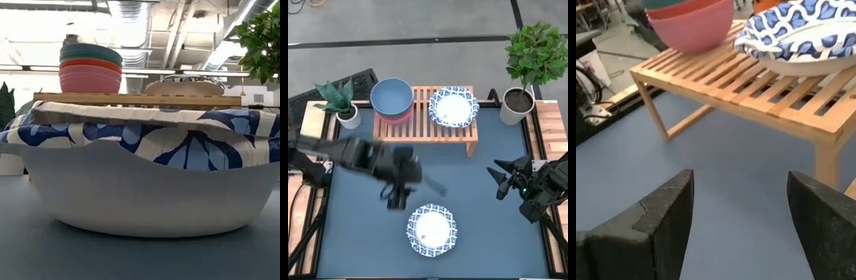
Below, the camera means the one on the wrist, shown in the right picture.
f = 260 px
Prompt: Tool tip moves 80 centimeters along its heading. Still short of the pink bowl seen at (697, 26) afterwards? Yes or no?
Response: No.

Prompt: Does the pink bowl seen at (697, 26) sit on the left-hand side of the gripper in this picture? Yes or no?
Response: Yes.

